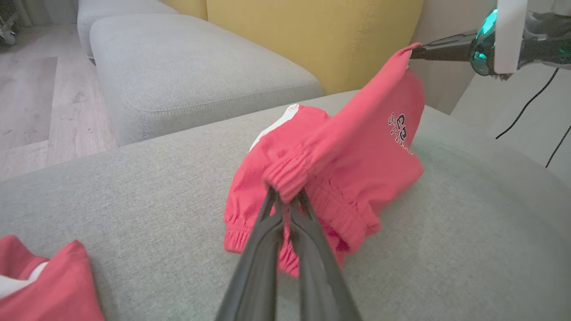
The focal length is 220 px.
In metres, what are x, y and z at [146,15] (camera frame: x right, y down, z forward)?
(-0.681, -0.762, 1.029)

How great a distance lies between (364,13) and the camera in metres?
0.58

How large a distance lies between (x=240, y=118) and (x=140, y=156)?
0.516ft

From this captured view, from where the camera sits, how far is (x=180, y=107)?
454mm

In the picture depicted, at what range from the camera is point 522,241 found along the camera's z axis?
0.812ft

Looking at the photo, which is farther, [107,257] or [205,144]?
[205,144]

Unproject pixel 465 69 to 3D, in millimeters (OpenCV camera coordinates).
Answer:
(637, -359, 744)

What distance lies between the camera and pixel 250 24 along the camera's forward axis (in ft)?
3.13

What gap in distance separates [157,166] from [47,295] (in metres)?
0.15

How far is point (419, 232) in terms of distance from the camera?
22.8 centimetres

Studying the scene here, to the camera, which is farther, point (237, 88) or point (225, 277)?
point (237, 88)

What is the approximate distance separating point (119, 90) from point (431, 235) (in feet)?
2.14

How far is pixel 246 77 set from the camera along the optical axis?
0.56 metres

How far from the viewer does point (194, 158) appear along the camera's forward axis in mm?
270

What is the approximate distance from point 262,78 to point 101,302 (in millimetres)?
555

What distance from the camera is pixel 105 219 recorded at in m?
0.19

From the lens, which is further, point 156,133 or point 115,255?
point 156,133
